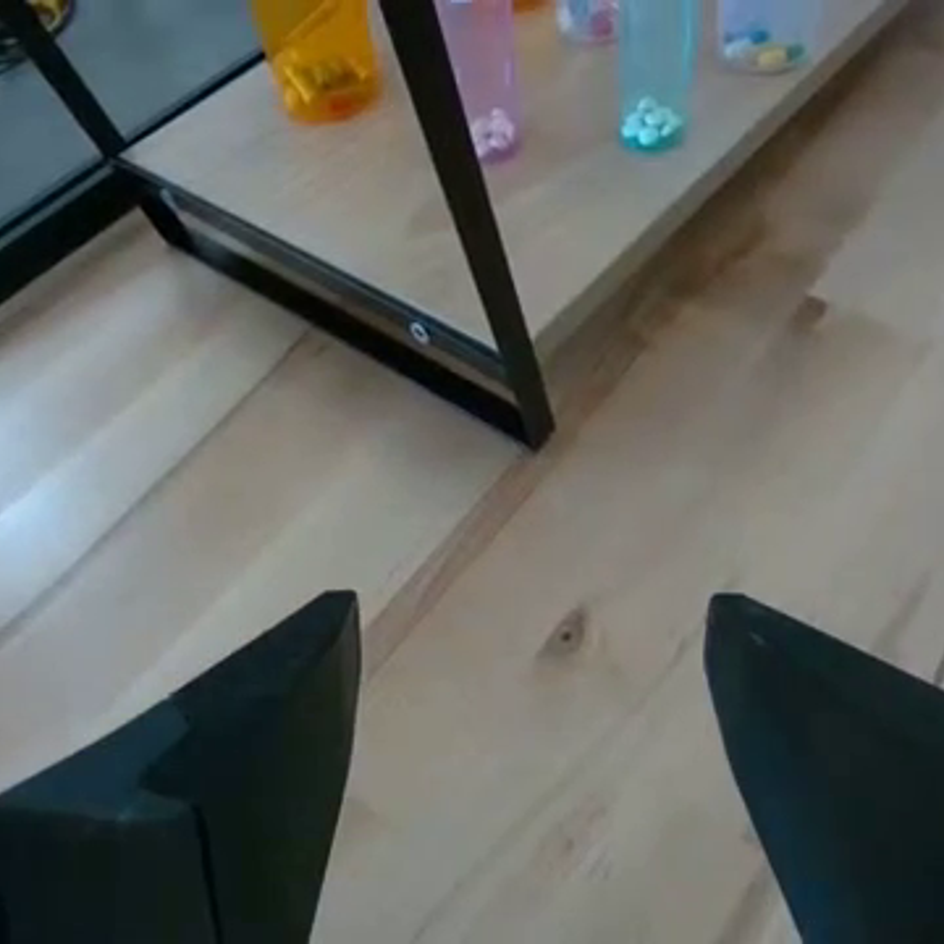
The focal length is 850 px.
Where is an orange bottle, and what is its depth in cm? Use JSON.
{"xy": [331, 74], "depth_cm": 30.9}
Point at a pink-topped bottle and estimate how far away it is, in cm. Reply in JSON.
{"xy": [489, 82], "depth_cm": 27.1}
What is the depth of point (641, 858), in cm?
19.7
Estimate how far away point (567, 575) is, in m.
0.244
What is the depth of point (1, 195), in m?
1.898
